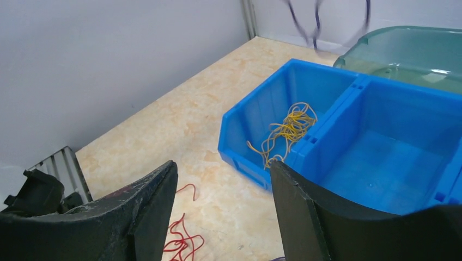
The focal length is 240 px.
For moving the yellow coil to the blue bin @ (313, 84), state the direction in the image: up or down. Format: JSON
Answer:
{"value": "up"}
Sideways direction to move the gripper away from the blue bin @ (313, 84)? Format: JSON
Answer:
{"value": "left"}
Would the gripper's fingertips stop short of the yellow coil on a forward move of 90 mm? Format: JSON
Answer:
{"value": true}
